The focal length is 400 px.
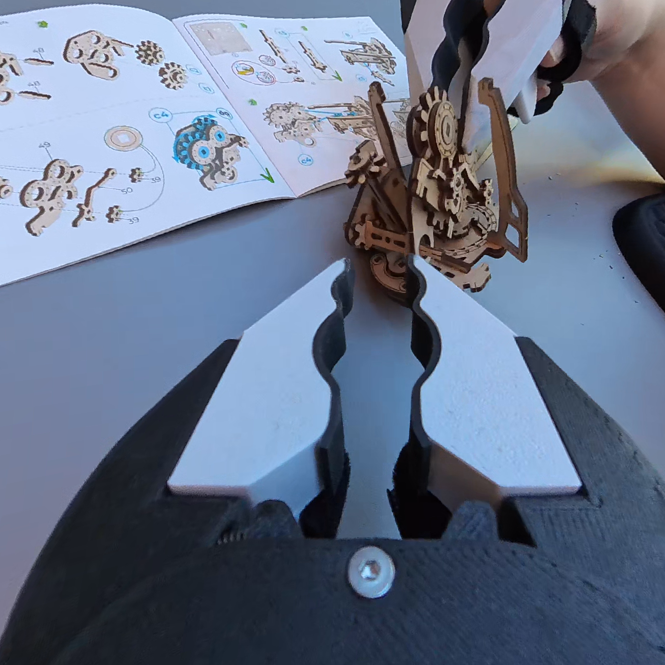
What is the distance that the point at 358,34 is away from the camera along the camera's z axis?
0.910ft

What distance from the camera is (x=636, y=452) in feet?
0.212

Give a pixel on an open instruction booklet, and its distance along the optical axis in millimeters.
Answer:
[105, 141], 185 millimeters

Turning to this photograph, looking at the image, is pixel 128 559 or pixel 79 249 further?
pixel 79 249

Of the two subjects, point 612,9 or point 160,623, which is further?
point 612,9

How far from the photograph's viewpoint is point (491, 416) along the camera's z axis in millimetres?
73

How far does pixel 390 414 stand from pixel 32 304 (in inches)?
5.43

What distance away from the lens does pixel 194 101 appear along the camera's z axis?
0.674ft

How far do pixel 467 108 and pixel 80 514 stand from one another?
0.519ft

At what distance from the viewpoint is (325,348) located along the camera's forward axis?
100 mm

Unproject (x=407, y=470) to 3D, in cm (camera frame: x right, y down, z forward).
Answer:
(3.1, 5.3, 15.9)

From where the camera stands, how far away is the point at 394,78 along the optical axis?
267 millimetres

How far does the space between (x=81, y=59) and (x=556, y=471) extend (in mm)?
261

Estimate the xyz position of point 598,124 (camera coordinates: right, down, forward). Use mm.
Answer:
(248, -193, 319)

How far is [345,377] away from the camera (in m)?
0.170

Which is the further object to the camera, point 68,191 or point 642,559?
point 68,191

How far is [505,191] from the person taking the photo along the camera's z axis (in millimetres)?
144

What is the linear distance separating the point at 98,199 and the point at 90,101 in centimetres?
5.7

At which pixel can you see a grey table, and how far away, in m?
[64, 386], 0.147 m
